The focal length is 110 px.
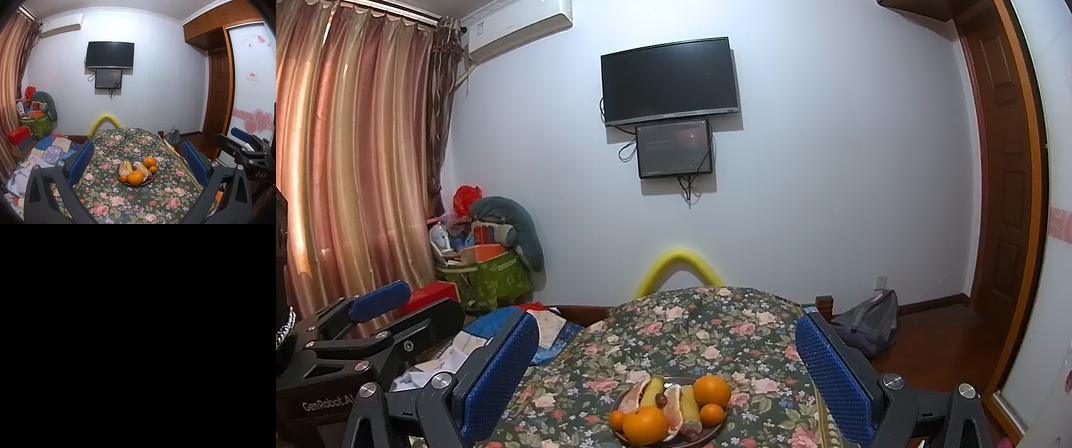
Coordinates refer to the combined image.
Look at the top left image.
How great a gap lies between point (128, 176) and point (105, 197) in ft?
0.449

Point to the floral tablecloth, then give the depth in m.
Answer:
[120, 197], 0.300 m

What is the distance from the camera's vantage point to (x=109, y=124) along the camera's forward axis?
1673 mm

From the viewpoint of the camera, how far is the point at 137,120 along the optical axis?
1.806m

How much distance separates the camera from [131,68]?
153.0 cm

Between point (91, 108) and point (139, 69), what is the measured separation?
39.26 inches

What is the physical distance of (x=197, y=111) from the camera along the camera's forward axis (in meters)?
2.161

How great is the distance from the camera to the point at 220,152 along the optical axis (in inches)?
43.12

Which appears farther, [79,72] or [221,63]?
[221,63]

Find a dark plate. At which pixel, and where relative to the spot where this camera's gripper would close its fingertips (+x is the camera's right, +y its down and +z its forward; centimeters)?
(119, 175), offset (-8.8, 26.5, 29.2)

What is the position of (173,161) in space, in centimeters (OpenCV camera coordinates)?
(20.9, 30.1, 56.0)

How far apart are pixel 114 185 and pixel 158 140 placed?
56.1 centimetres

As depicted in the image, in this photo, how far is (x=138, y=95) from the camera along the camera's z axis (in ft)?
5.630

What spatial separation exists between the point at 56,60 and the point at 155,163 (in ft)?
6.444

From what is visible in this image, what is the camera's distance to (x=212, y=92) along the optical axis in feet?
6.203

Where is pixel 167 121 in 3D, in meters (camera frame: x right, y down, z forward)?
(0.563, 0.195, 1.984)

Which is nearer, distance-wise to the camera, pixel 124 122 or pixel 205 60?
pixel 124 122

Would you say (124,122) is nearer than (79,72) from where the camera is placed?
No

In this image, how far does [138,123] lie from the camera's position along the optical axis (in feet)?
5.996
